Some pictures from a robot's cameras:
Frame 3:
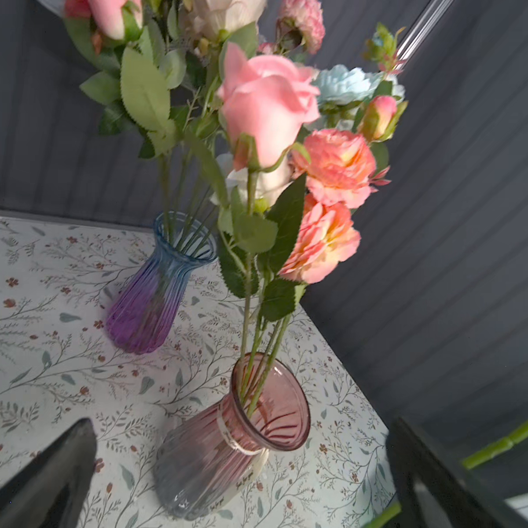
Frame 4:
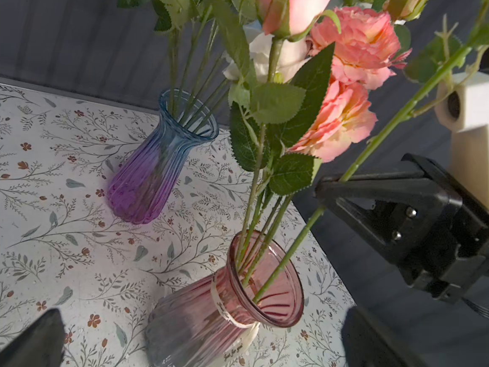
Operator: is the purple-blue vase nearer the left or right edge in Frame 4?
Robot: Left.
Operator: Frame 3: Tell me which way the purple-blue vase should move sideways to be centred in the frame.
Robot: Right.
